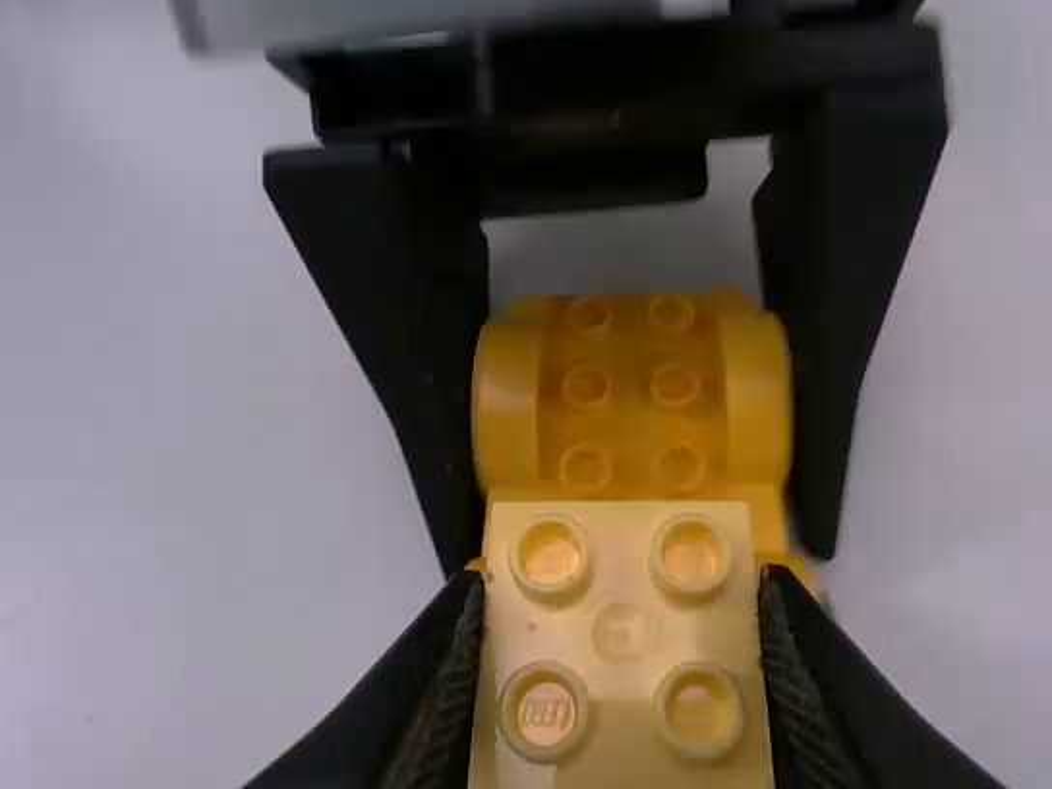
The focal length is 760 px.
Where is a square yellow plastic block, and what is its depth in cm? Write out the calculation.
Location: (621, 658)
Edge pixels: (486, 644), (759, 644)
Size in the image = 759 - 486 = 273 px
True size: about 3.2 cm
Depth = focal length * true size / size in the image = 760 * 3.2 / 273 = 8.9 cm
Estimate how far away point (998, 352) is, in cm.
16.9
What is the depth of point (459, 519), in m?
0.129
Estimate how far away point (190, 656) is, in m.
0.139
